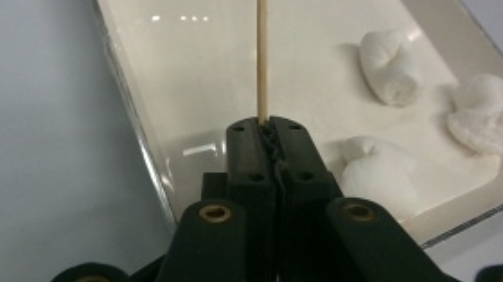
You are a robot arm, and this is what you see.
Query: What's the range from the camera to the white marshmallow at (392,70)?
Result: 14.3 centimetres
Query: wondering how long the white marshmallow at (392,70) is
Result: 2.8 centimetres
